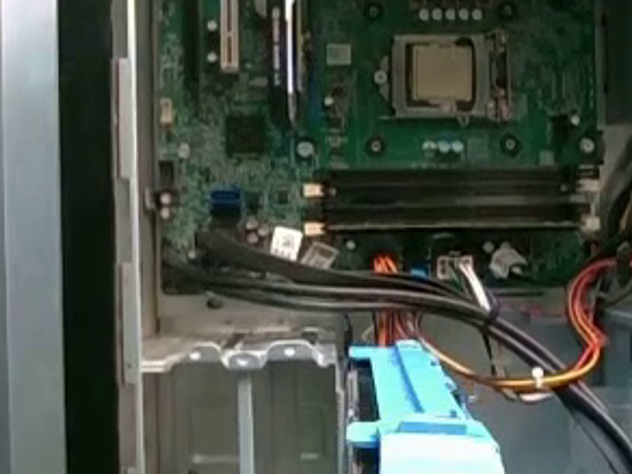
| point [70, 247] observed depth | 12.4 in |
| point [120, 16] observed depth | 12.7 in |
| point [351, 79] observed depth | 18.5 in |
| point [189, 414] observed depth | 19.0 in |
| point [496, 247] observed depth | 17.9 in |
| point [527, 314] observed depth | 18.3 in |
